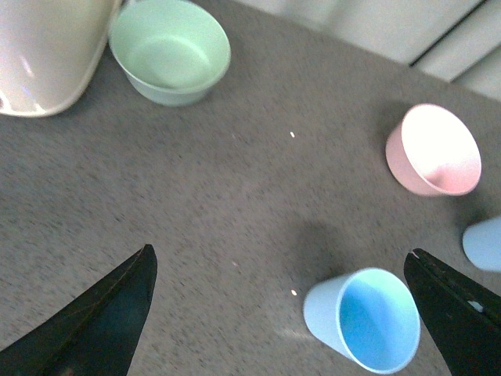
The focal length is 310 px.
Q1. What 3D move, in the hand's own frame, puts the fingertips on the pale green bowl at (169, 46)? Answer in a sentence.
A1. It's 10.3 centimeters left, 3.5 centimeters up and 32.4 centimeters forward.

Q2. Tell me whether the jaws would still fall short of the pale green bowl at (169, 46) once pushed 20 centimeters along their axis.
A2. Yes

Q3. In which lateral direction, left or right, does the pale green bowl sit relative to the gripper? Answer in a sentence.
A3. I'm going with left.

